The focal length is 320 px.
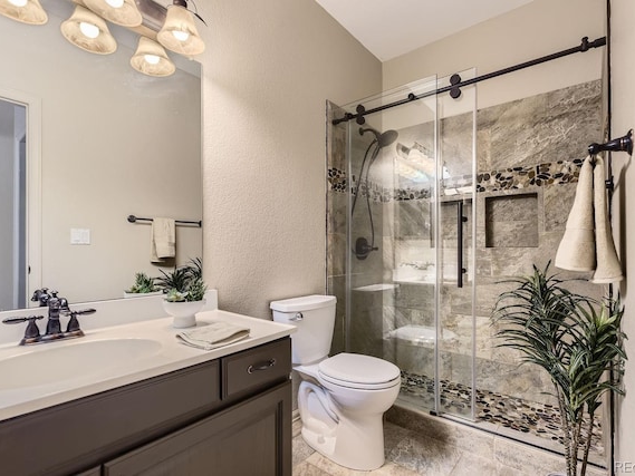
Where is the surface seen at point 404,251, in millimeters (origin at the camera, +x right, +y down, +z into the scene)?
(667, 102, 2445)

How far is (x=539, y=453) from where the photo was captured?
62.5 inches

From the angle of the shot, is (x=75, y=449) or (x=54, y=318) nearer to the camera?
(x=75, y=449)

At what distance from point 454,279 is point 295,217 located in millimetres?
1189

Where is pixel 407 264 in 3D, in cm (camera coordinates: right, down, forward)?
(69, 20, 244)

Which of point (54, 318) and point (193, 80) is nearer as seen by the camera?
point (54, 318)

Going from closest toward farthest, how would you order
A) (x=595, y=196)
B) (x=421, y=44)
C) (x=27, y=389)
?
(x=27, y=389), (x=595, y=196), (x=421, y=44)

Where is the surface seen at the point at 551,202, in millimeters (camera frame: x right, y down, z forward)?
(1531, -233, 2060)

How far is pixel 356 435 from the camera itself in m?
1.68

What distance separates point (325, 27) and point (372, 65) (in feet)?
2.16

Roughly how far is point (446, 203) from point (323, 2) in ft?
5.46

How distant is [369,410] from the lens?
1.61 m

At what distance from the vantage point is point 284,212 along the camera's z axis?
1997mm

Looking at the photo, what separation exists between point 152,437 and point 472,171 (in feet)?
7.12

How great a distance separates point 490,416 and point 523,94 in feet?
6.99

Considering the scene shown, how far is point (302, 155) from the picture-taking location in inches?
84.3

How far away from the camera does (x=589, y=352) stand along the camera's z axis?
1.03 m

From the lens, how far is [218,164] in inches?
65.0

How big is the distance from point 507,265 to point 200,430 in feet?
7.00

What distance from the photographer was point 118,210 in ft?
4.40

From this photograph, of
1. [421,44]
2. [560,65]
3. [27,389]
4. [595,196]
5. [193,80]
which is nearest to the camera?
[27,389]

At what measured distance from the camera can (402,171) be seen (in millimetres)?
2434

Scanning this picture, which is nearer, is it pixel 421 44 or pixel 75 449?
pixel 75 449
